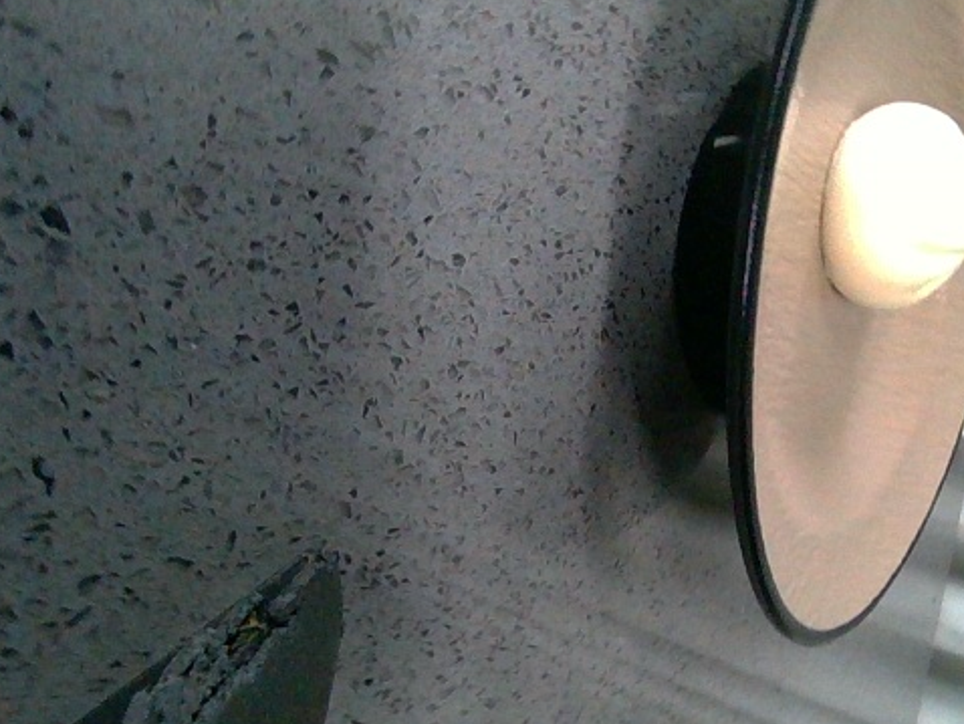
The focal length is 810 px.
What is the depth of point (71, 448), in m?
0.104
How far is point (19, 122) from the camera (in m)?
0.093
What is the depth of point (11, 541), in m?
0.100
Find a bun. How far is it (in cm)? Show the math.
Position in the image: (904, 202)
Edges: (896, 306), (914, 103)
Size in the image = √((914 − 896)² + (306 − 103)²) = 204 px
Real size ≈ 5.7 cm
Depth = focal length × real size / size in the image = 810 × 5.7 / 204 = 22.6 cm
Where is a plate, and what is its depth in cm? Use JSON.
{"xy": [890, 487], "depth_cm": 28.8}
